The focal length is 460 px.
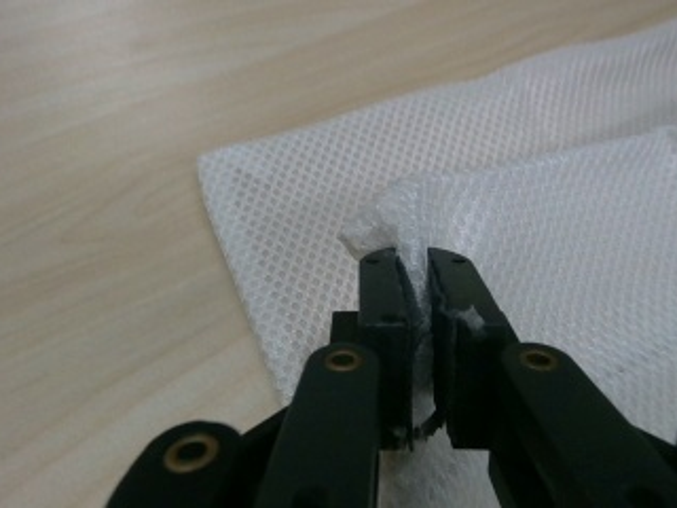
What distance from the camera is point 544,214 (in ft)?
0.55

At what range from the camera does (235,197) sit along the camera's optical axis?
181 millimetres

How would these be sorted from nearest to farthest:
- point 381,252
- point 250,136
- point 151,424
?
1. point 381,252
2. point 151,424
3. point 250,136

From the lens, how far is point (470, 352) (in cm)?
7.3

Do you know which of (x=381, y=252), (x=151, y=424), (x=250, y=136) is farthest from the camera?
(x=250, y=136)

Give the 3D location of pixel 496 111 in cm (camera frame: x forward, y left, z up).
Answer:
(19.9, -7.0, 6.4)

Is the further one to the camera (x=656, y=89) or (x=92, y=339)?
(x=656, y=89)

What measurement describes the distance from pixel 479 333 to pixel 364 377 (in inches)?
0.82

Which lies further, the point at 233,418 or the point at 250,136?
the point at 250,136

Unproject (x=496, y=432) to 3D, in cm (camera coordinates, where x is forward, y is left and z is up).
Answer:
(7.1, -2.5, -2.8)

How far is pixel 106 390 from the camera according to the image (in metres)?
0.16

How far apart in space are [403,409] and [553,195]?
0.415 ft

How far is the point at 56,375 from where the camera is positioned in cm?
15.8

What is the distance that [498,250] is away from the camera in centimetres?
16.2

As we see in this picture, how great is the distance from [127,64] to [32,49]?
44 mm

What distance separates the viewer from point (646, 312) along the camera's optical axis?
15.5cm

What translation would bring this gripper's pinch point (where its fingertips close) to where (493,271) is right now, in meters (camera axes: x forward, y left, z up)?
(0.048, -0.037, 0.001)

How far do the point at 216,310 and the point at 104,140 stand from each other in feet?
0.30

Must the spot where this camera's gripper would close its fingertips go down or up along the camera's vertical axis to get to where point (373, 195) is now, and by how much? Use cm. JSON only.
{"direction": "up", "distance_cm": 3.1}

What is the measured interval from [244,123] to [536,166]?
0.12m

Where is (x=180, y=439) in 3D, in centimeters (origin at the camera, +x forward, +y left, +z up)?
(5.9, 2.0, -2.3)

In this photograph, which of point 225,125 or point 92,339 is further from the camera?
point 225,125

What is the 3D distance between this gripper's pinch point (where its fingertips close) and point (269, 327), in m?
0.07

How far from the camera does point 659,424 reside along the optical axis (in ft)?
0.44

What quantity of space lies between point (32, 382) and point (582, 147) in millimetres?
222

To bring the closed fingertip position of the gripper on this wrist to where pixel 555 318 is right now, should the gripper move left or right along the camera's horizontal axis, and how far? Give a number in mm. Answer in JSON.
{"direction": "right", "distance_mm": 58}

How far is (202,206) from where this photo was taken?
7.28 inches
